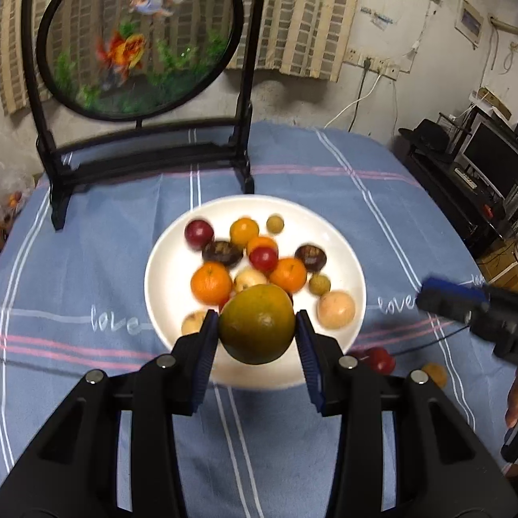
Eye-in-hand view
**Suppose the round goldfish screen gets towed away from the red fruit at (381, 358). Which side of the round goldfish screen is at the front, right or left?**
Left.

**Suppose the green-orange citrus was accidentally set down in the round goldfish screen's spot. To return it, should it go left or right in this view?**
Right.

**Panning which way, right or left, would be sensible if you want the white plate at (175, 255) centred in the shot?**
Left.

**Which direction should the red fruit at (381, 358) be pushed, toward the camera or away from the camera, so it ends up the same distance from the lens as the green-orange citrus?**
Toward the camera.

